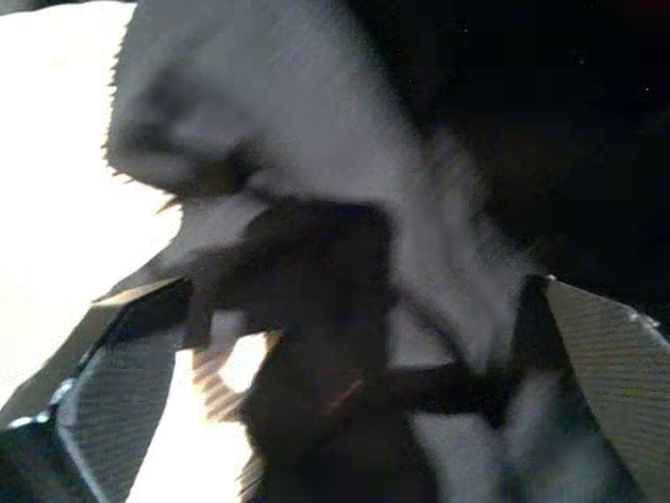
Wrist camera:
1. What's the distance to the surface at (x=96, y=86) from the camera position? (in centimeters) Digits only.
14.2
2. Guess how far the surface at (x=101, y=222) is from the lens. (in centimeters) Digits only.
15.8
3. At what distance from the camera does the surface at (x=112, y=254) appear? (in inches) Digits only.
6.3
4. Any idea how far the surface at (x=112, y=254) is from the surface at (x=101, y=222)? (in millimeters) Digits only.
13
